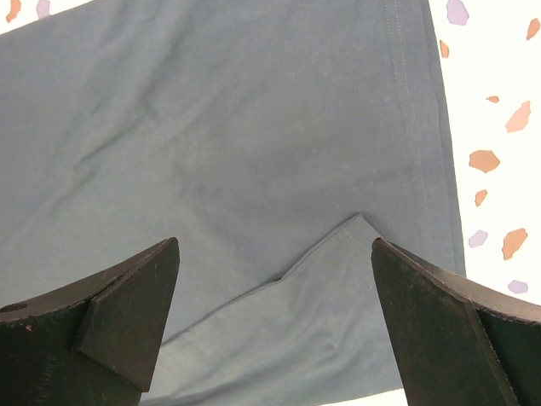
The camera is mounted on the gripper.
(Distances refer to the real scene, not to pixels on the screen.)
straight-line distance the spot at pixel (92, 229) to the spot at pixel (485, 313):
27.9 centimeters.
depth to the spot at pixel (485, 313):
6.7 centimeters.
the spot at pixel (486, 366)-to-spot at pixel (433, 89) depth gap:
15.4 centimeters.
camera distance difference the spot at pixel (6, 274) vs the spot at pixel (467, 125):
6.8 centimeters.
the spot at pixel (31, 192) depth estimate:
27.1 centimeters.
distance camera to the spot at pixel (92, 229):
27.3 centimeters.
